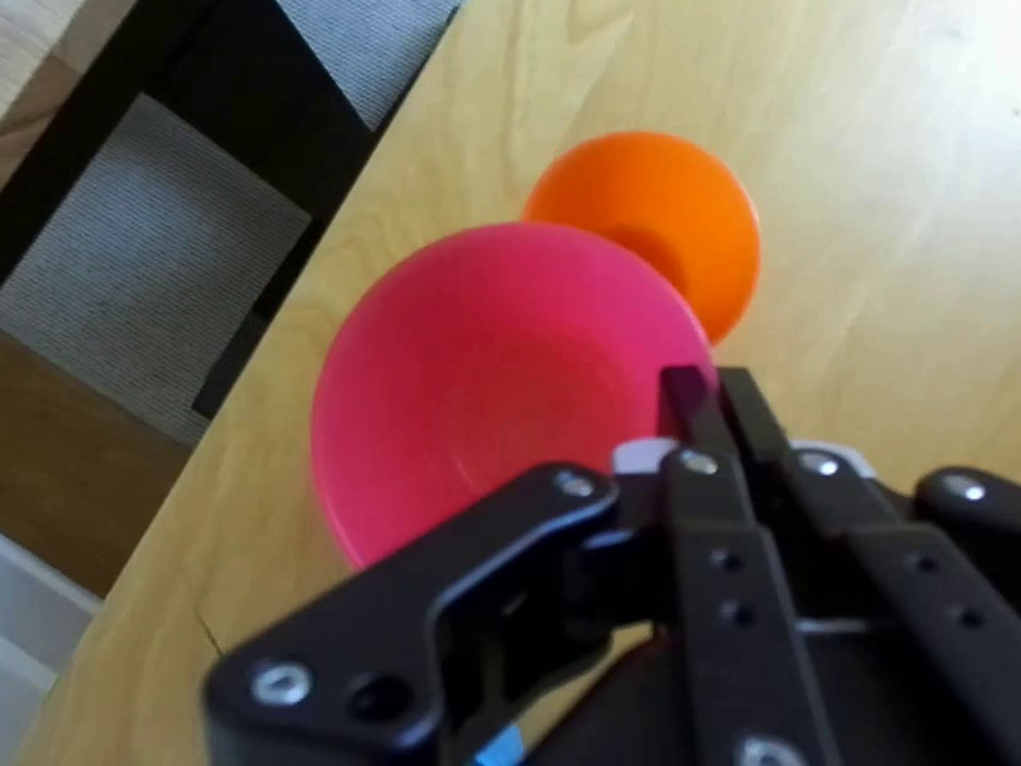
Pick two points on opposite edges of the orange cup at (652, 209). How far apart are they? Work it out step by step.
Real size ≈ 7.3 cm
Edge pixels: (565, 153), (757, 278)
Size in the image = √((757 − 565)² + (278 − 153)²) = 229 px
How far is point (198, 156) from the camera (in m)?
1.18
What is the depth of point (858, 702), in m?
0.09
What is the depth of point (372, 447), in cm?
17.7
